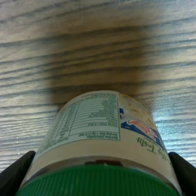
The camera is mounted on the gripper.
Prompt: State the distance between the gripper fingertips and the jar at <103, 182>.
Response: 0.042 meters

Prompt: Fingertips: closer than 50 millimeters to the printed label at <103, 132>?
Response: yes

